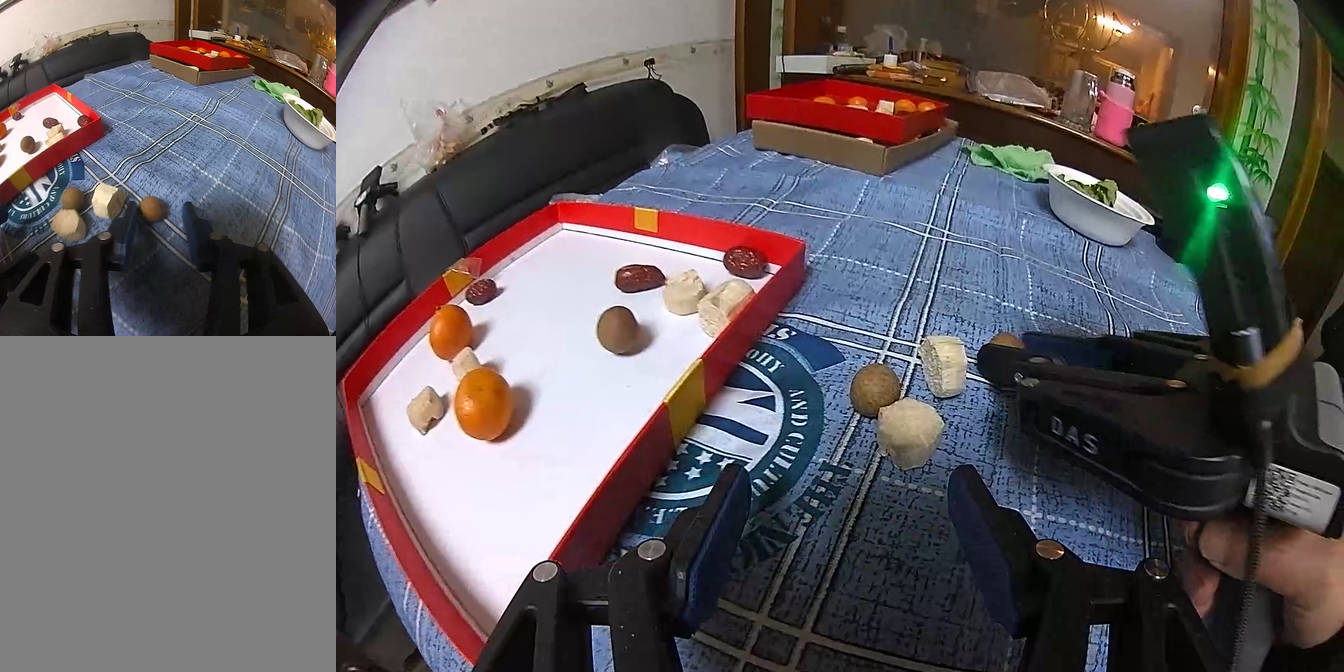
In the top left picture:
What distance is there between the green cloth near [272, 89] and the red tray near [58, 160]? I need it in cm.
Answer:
They're about 52.0 cm apart.
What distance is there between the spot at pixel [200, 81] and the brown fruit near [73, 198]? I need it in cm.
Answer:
They're about 34.0 cm apart.
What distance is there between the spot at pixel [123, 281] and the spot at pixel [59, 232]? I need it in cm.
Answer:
They're about 6.5 cm apart.
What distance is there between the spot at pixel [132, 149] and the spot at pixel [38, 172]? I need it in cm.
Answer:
They're about 12.2 cm apart.
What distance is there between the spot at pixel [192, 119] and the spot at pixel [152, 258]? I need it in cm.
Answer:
They're about 19.3 cm apart.
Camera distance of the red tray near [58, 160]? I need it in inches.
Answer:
6.3 in or so.
